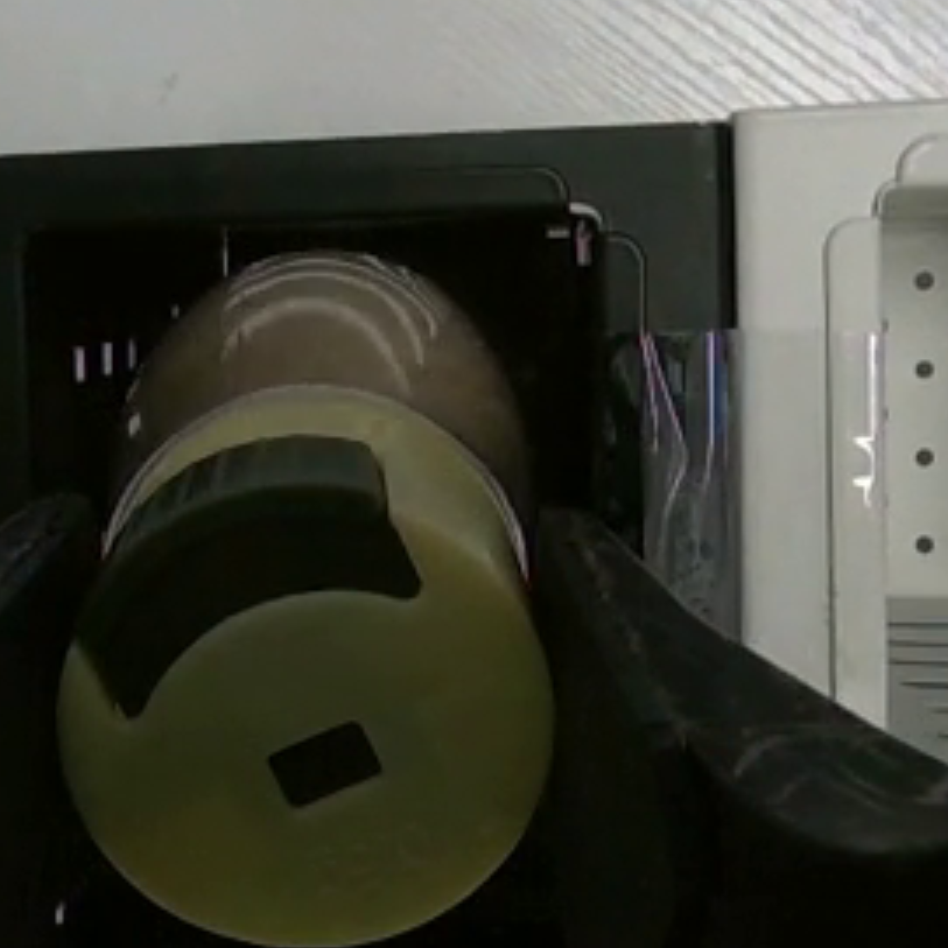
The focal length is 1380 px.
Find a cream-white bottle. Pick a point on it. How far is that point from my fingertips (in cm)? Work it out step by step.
Where the fingertips would meet: pixel (315, 532), depth ≈ 14.9 cm
Cream-white bottle: pixel (302, 750), depth ≈ 12.1 cm
Forward = object depth - fingertip depth = 12.1 - 14.9 = -2.8 cm
Right of the fingertips ≈ 0.0 cm
Down from the fingertips ≈ 1.6 cm
Straight-line distance = √(forward² + right² + down²) = √((-2.8)² + 0.0² + 1.6²) = 3.2 cm
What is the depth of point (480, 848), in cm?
12.3
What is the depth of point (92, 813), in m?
0.122
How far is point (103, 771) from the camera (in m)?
0.120
